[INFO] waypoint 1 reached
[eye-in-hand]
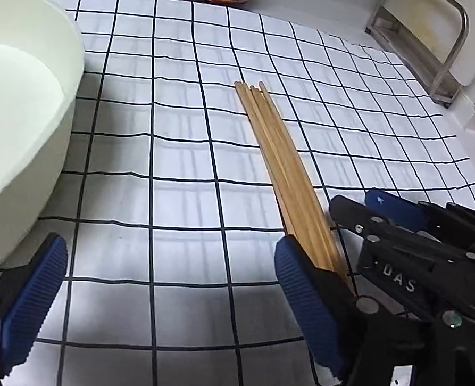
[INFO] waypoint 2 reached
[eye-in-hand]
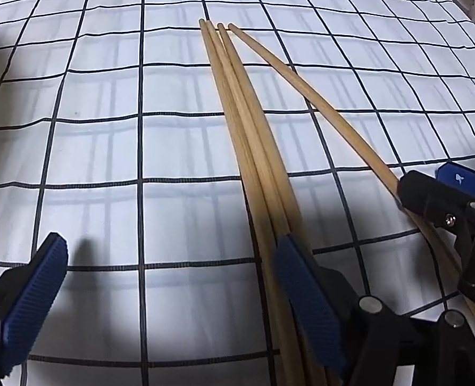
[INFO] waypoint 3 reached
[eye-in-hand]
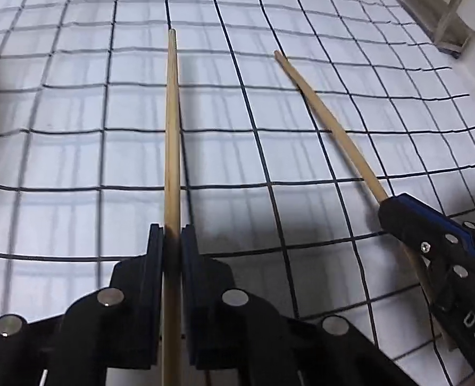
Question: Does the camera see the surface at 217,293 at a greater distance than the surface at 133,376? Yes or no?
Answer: No.

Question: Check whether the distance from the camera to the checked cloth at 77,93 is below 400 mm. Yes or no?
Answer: Yes.

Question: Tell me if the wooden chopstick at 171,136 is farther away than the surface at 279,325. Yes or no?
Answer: Yes.

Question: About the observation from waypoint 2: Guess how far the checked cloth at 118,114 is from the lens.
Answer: 157 mm.

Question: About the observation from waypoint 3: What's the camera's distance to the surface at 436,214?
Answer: 145 mm.

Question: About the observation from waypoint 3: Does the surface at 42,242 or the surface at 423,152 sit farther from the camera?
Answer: The surface at 423,152.

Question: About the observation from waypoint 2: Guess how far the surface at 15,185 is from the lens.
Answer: 129 mm.

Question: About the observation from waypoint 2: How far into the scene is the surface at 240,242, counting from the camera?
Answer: 136 mm.

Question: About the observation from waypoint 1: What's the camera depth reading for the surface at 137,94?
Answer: 267 mm.

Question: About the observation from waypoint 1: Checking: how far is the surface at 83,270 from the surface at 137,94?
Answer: 166 mm.

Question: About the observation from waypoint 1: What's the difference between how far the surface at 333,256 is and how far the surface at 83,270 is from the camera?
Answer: 60 mm.

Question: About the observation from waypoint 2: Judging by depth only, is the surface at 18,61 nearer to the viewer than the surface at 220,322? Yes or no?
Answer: No.

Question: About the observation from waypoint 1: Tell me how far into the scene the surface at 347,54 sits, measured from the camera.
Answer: 431 mm.

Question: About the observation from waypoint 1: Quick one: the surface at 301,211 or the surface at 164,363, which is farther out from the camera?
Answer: The surface at 301,211.

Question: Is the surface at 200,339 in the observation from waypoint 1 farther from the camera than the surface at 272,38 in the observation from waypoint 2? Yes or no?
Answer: No.

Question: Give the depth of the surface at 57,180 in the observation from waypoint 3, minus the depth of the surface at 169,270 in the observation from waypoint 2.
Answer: 32 mm.

